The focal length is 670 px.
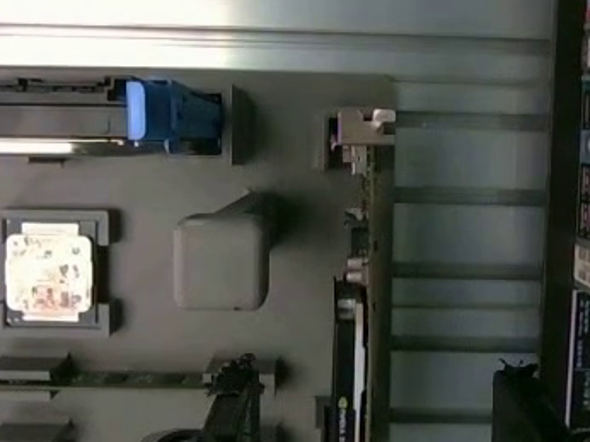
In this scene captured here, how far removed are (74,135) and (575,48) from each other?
242 mm

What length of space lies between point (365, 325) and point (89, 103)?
14.2 centimetres

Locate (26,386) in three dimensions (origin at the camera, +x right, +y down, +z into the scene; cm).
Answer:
(-13.0, 8.0, 34.0)

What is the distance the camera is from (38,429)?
1.185ft

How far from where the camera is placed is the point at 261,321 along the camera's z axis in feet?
1.17

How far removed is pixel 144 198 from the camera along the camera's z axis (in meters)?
0.35

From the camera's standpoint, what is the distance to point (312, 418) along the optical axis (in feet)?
1.18

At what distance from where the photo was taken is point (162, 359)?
36.1 centimetres

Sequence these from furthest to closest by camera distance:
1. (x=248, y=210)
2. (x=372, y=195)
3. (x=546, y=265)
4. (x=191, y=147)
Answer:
(x=546, y=265), (x=191, y=147), (x=372, y=195), (x=248, y=210)

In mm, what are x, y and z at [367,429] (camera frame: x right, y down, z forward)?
(31, 87, 285)

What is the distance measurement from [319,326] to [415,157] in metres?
0.10

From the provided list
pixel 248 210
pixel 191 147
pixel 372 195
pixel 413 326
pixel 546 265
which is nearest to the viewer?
pixel 248 210

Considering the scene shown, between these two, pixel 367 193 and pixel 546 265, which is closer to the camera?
pixel 367 193

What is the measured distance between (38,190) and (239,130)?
11.3cm

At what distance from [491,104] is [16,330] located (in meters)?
0.27

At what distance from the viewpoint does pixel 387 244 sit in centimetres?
34.3

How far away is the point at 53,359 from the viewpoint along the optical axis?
35.6 cm

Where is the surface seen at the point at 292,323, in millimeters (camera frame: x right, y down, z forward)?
(-1, 53, 356)

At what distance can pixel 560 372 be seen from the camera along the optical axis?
34.1 centimetres

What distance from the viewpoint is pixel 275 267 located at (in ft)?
1.16

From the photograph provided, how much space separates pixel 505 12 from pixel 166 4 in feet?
0.57

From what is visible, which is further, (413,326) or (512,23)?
(413,326)

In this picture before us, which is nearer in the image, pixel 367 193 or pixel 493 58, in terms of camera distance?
pixel 367 193
